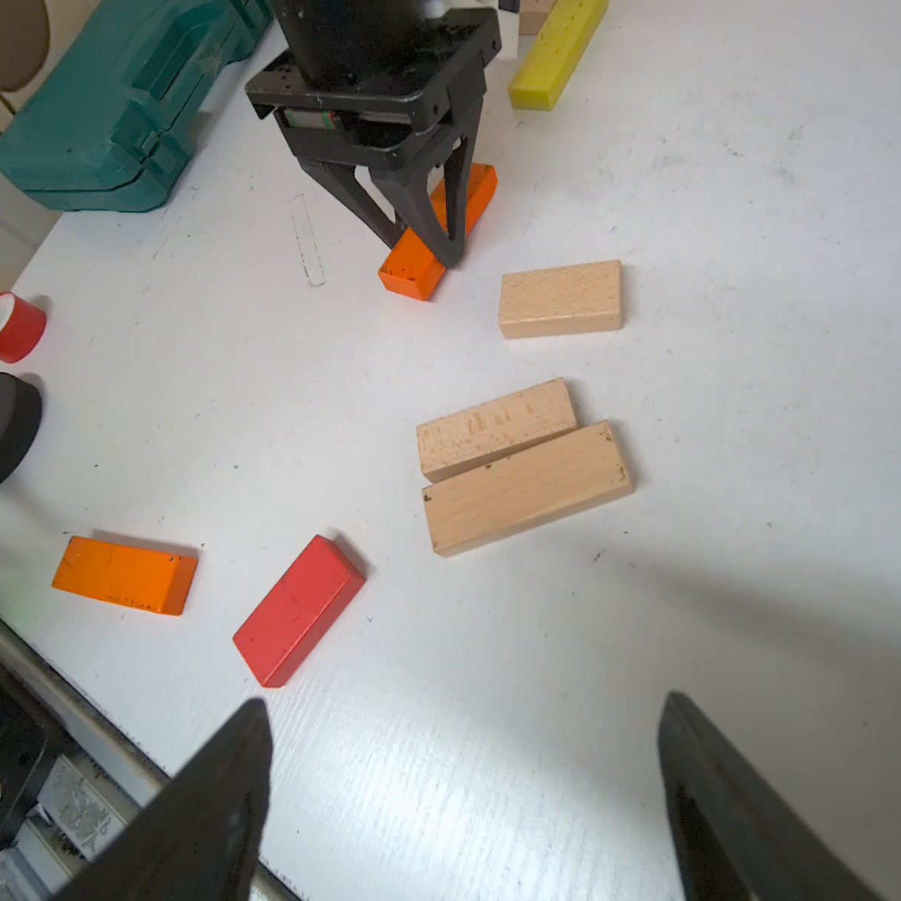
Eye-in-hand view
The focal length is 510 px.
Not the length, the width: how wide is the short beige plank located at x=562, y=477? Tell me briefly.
Probably around 0.031 meters.
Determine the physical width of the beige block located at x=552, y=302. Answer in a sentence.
My estimate is 0.033 meters.
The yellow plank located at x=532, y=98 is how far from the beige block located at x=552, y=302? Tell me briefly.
Estimated: 0.159 meters.
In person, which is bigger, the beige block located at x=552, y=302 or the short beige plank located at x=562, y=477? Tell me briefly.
Larger one: the short beige plank.
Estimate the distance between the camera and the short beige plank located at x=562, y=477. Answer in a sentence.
It's about 0.220 meters away.
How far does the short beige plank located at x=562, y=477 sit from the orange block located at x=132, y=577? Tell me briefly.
Around 0.243 meters.
